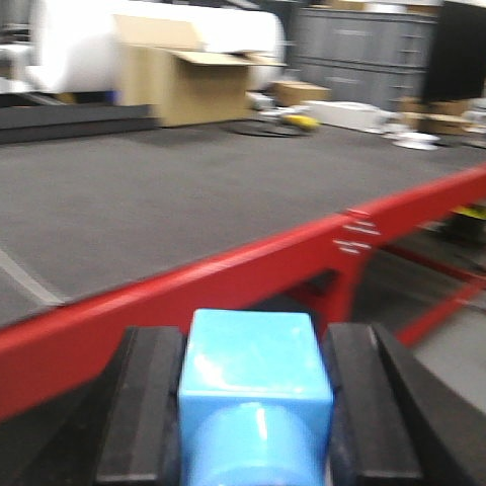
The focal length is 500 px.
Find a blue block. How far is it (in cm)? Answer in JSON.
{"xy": [253, 369], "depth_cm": 10.2}
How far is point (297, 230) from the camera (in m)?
0.956
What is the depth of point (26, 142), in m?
1.408
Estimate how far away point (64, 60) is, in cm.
179.6
